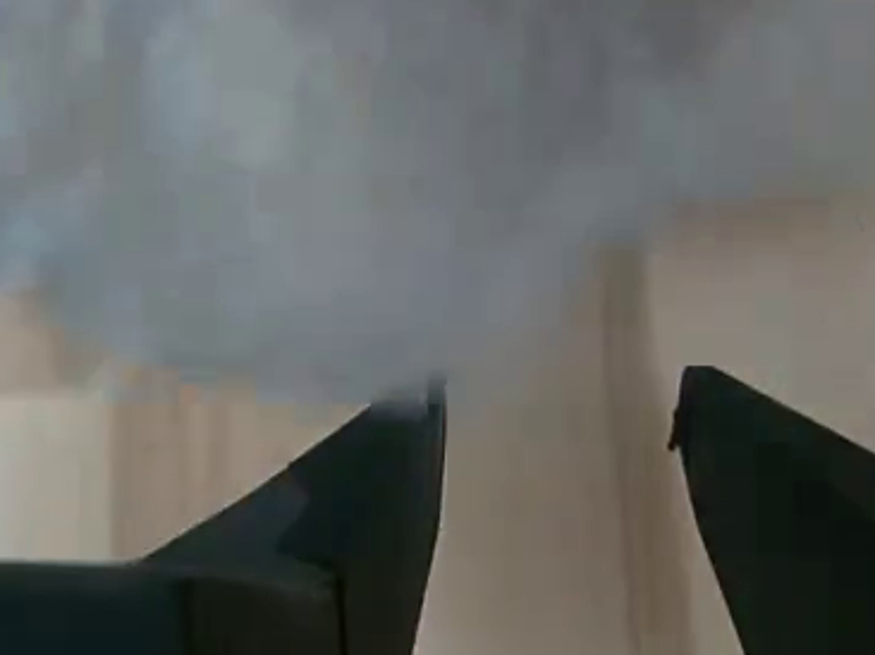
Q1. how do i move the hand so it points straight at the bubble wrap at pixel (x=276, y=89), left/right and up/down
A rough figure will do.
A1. left: 5 centimeters; up: 3 centimeters

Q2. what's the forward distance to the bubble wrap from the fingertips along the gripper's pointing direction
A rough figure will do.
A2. 6 centimeters

